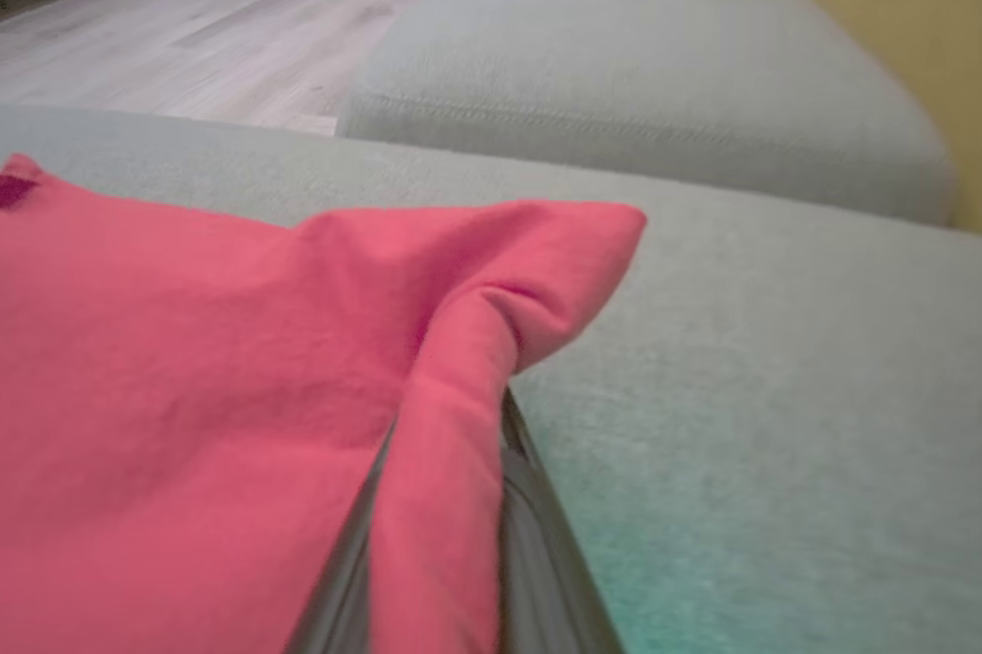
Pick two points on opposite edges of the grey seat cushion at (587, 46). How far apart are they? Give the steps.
Actual size ≈ 48.9 cm
Edges: (399, 19), (908, 94)
Size in pixels = √((908 - 399)² + (94 - 19)²) = 514 px
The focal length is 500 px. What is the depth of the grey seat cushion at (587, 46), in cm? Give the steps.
Distance = focal length × actual size / size in pixels = 500 × 48.9 / 514 = 47.6 cm
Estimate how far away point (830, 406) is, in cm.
15.4
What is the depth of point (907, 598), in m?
0.115
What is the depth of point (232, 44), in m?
1.459
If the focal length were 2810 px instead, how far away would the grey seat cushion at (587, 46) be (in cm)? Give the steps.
Distance = focal length × actual size / size in pixels = 2810 × 48.9 / 514 = 267.3 cm
